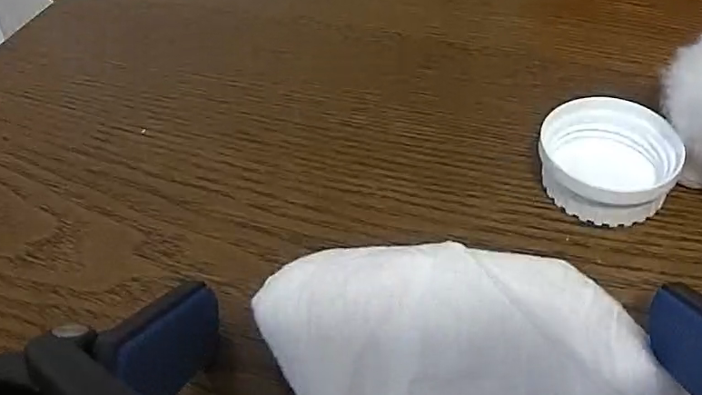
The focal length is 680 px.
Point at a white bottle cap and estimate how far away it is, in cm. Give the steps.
Location: (612, 158)
Opposite edges: (539, 138), (673, 183)
Size in pixels = √((673 − 539)² + (183 − 138)²) = 141 px
Actual size ≈ 3.9 cm
Depth = focal length × actual size / size in pixels = 680 × 3.9 / 141 = 18.8 cm
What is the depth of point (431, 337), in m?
0.134
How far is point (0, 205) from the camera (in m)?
0.184
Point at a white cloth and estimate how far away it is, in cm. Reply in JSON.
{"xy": [440, 360], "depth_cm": 13.1}
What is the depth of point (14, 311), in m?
0.153
